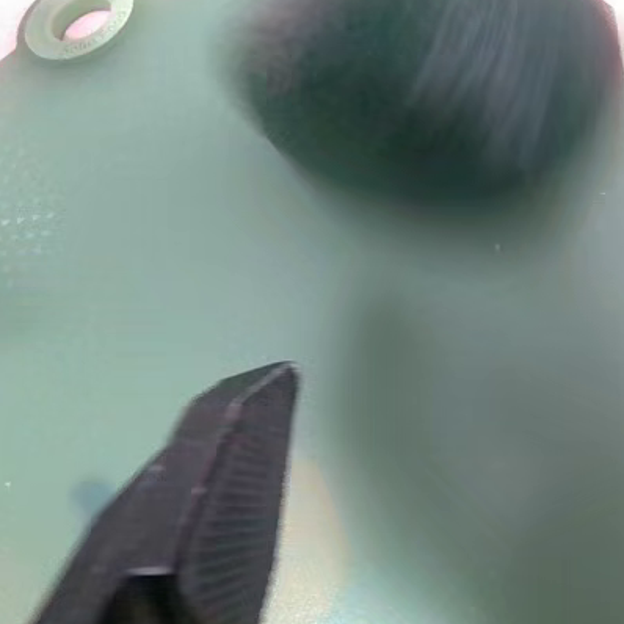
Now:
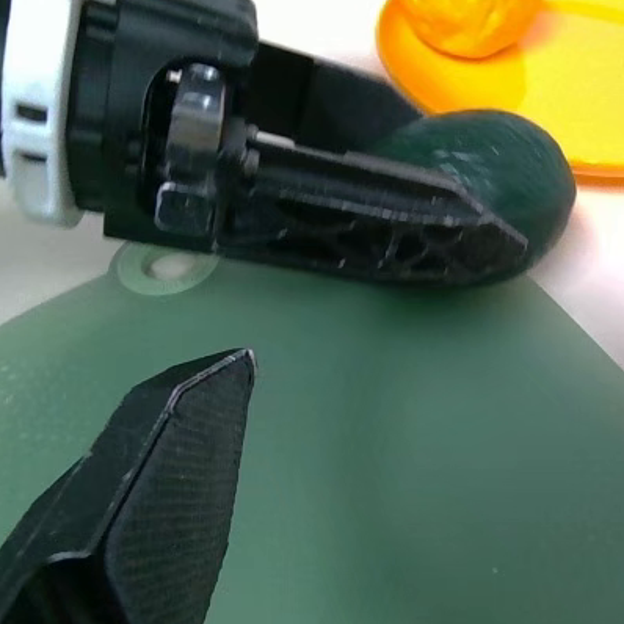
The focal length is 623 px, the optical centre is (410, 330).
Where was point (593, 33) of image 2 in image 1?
out of view
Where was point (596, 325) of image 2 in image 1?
out of view
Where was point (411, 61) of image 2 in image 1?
out of view
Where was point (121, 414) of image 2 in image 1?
on the gripper
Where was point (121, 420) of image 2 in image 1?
on the gripper
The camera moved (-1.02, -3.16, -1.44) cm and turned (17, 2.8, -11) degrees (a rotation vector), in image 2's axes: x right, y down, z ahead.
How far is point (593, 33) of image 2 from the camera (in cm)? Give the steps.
In image 1: out of view, so can't triangulate
Depth by eye ≈ 33.3 cm
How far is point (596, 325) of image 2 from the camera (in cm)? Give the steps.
In image 1: out of view, so can't triangulate
Depth by eye ≈ 20.9 cm
